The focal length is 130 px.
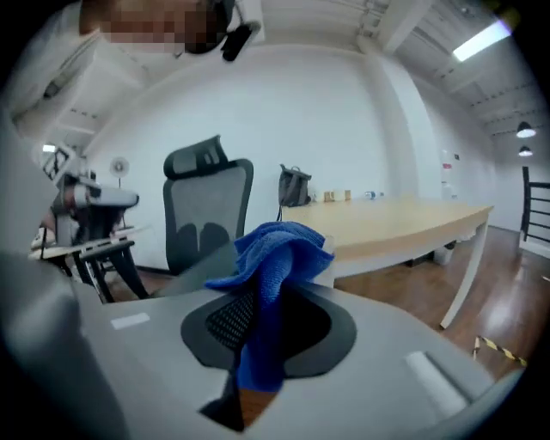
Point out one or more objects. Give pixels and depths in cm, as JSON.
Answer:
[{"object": "chair", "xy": [207, 205], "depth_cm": 50.1}, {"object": "cloth", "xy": [275, 263], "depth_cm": 9.5}]

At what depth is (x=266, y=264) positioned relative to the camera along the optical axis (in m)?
0.09

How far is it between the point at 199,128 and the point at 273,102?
0.71 metres

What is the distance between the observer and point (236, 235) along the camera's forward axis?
0.49 metres

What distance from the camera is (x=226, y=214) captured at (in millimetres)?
492

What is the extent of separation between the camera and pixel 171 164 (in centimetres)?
47.8

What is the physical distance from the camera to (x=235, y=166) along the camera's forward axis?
18.88 inches

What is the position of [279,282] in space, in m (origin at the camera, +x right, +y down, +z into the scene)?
(0.003, 0.050, 0.093)

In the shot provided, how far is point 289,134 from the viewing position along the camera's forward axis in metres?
0.96

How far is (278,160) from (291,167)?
124 mm

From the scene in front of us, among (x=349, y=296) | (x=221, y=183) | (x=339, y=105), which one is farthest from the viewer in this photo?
(x=339, y=105)

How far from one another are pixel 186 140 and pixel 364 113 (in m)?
1.74

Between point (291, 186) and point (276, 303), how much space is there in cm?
81.7

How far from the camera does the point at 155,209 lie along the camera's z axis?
1.12m

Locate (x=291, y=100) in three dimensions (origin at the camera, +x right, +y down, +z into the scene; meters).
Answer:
(0.145, -1.039, 0.913)

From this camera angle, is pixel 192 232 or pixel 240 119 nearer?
pixel 192 232

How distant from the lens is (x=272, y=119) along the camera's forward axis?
947mm
